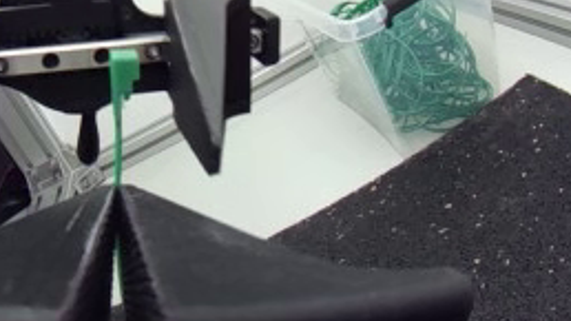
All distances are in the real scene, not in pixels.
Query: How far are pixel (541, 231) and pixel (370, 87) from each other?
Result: In the real scene, pixel (541, 231) and pixel (370, 87) are separated by 22.6 cm, point to point.
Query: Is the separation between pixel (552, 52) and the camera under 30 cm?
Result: nope
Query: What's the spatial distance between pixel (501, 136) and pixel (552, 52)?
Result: Pixel (501, 136) and pixel (552, 52) are 17.3 cm apart.
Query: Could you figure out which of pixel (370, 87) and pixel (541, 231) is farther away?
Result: Comparing pixel (370, 87) with pixel (541, 231), the object at greater depth is pixel (370, 87).
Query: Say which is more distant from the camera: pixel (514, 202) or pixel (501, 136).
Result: Of pixel (514, 202) and pixel (501, 136), the one farther from the camera is pixel (501, 136).
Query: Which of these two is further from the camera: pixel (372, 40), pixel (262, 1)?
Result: Of pixel (372, 40) and pixel (262, 1), the one farther from the camera is pixel (262, 1).
